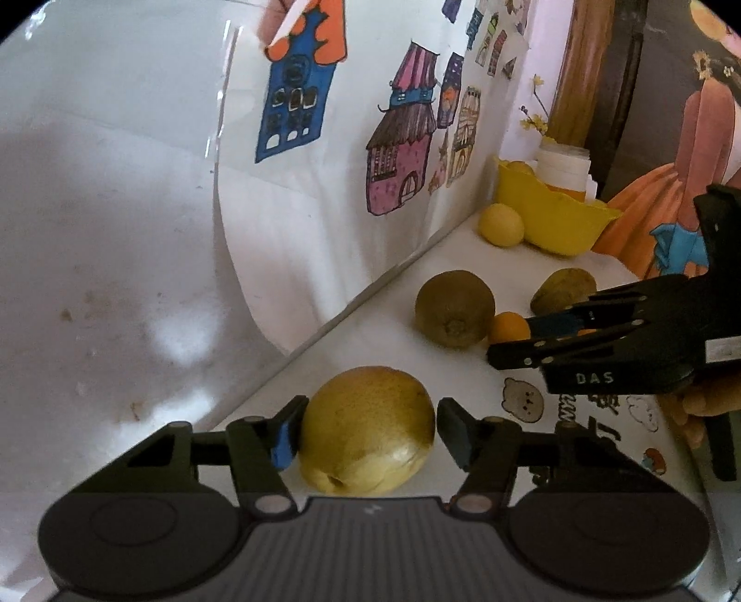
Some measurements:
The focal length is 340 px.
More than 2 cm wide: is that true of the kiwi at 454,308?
Yes
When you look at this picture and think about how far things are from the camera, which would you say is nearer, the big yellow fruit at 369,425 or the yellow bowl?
big yellow fruit
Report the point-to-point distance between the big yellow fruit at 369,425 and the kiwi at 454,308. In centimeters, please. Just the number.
12.2
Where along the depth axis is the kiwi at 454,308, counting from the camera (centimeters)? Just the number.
21.6
